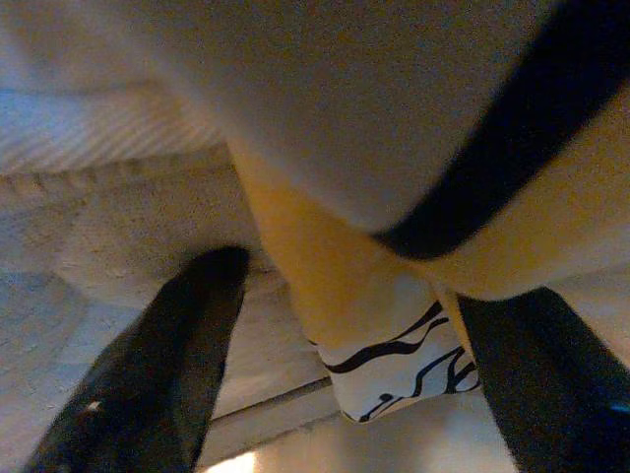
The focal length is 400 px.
Query: Can you tell how far pixel (169, 241) is from the camera? No need to be exact.
Result: ~3 inches
Query: How far back from the lens is pixel (527, 271)? No need to be exact.
Result: ~3 inches
Query: Can you tell how far pixel (31, 388) is from the camera? No need to be exact.
Result: ~4 inches
Query: what depth is pixel (472, 352) at
No need to be exact.
Result: ~4 inches
Query: Could you estimate how far pixel (16, 387) is from the camera? No need to be exact.
Result: ~4 inches
Query: What distance is pixel (172, 304) from the camera at? No need to be exact.
Result: ~3 inches
Query: need distance pixel (31, 388) to pixel (527, 271)
No need to be exact.
Result: ~5 inches
